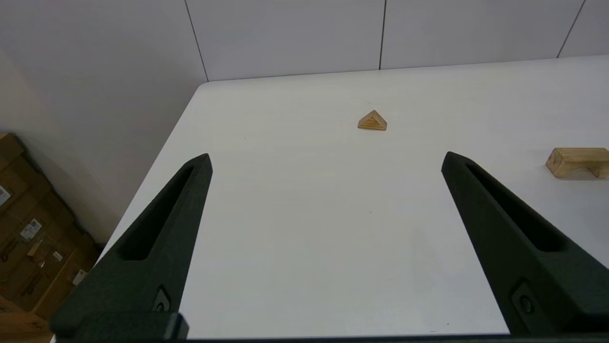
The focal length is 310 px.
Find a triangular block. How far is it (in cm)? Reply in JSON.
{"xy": [373, 120], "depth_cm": 51.5}
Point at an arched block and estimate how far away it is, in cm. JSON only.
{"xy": [578, 162], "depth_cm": 38.6}
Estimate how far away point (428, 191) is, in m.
0.402
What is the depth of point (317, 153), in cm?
47.9
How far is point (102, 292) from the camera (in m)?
0.062
